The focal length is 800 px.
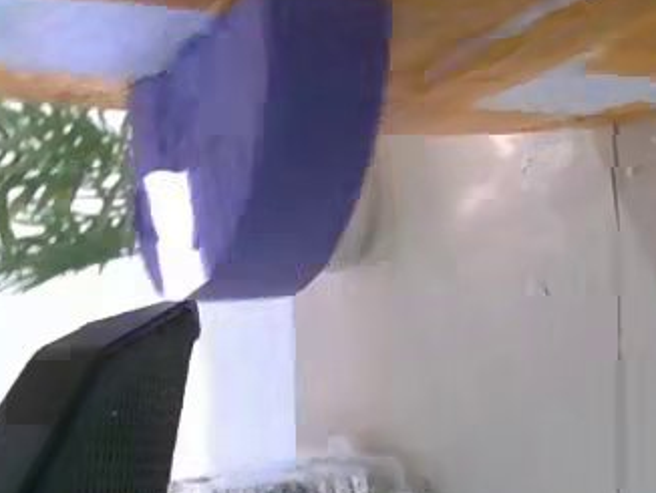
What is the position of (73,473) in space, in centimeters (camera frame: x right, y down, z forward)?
(-2.1, 1.9, 6.8)

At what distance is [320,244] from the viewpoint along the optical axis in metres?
0.124

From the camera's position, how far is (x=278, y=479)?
40.3 centimetres

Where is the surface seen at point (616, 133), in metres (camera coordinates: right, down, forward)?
(0.097, -0.038, 0.262)

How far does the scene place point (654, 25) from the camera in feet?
0.458

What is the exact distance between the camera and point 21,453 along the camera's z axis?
0.216 feet

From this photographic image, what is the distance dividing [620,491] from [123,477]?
0.222 m

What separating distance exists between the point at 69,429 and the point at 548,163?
0.852 feet

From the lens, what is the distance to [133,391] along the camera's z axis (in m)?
0.082

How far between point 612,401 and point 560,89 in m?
0.128

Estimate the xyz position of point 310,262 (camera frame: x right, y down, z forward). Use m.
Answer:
(-0.003, 0.003, 0.127)

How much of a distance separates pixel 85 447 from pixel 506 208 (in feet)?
0.917

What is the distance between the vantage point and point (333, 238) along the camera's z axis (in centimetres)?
12.4

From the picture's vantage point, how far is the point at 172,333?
0.095 meters

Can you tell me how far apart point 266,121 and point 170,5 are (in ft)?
0.075

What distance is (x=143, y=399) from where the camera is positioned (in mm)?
86

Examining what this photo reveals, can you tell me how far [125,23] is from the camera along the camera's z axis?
4.68 inches

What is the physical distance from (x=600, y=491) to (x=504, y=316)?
88 millimetres
